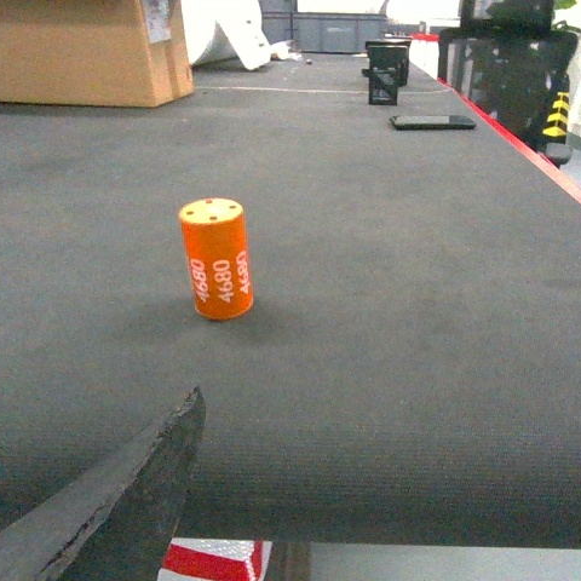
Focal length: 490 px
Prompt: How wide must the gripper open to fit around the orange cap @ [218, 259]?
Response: About 4.3 cm across.

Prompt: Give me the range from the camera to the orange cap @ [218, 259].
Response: Close to 34.2 cm.

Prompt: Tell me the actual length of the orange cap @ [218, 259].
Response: My estimate is 9.0 cm.

